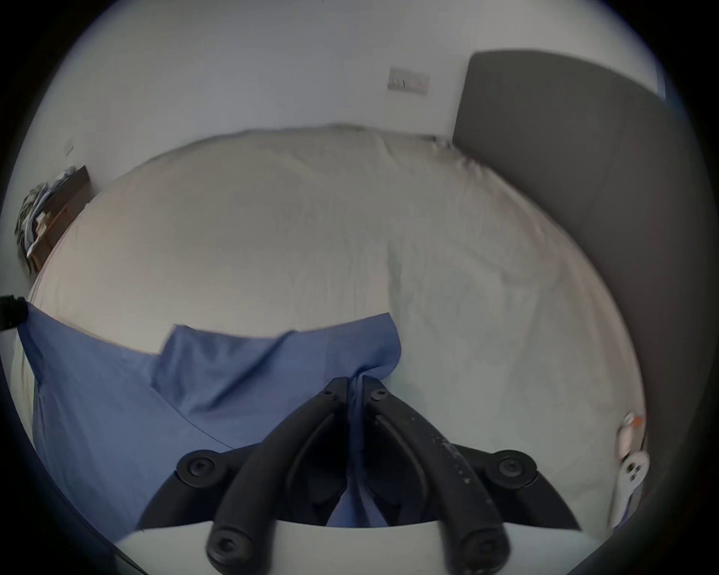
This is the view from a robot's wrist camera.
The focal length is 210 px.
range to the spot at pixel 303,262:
214 mm
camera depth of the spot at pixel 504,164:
506 mm
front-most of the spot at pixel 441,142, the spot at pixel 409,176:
the spot at pixel 409,176
